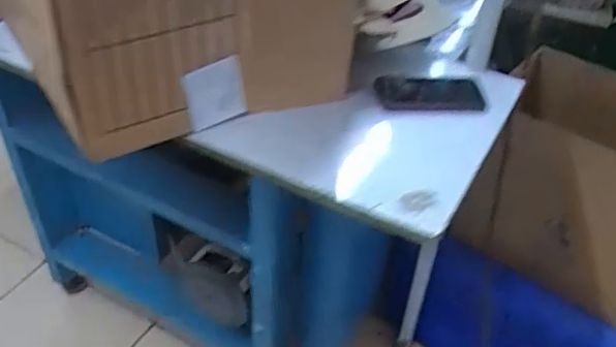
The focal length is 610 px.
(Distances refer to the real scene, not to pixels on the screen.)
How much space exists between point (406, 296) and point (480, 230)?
264 millimetres

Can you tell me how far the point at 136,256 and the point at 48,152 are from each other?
15.42 inches

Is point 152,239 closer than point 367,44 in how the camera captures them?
No

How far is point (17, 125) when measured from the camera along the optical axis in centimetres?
116.5

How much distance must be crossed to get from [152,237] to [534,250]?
0.851 m

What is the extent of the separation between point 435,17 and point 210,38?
44.2 cm

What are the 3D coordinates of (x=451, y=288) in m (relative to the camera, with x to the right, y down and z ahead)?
(0.309, 0.249, 1.327)

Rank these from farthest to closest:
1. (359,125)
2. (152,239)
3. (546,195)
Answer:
(152,239), (546,195), (359,125)

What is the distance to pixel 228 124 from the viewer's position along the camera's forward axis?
846 millimetres

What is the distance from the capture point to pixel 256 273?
109.3cm

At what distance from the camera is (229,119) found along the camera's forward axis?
842 mm

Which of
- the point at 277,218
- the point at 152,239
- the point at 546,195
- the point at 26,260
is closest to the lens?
the point at 277,218

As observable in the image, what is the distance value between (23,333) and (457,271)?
1.073 m

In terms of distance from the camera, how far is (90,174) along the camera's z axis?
116.1 cm

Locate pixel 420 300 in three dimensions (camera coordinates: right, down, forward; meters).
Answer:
(0.252, 0.285, 1.380)

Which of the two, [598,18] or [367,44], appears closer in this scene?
[367,44]

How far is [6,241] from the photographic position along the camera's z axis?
1739 millimetres

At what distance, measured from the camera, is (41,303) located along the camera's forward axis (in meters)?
1.587

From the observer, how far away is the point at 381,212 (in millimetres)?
742

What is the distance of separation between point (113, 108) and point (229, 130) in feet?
0.548

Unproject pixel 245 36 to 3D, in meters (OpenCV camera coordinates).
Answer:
(-0.080, -0.174, 0.782)

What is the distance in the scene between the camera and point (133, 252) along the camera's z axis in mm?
1488
